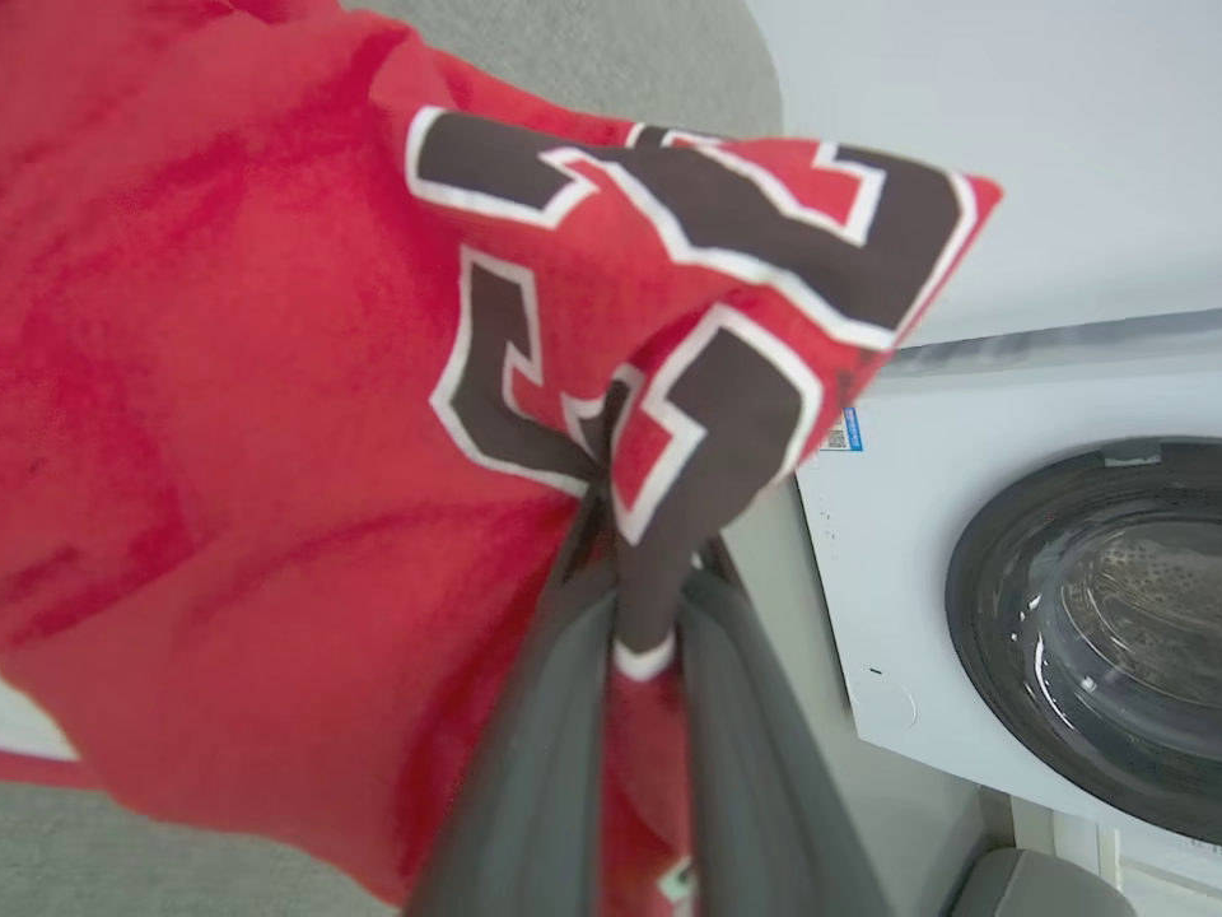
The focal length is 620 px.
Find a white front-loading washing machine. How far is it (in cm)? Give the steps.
Location: (1170, 636)
Opposite edges: (1124, 321), (1124, 829)
Span in pixels = 829 - 321 = 508 px
Physical span: about 59.2 cm
Distance from the camera = focal length * physical span / span in pixels = 620 * 59.2 / 508 = 72.3 cm
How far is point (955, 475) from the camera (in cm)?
76.0
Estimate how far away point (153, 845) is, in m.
0.153
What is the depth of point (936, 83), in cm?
51.7
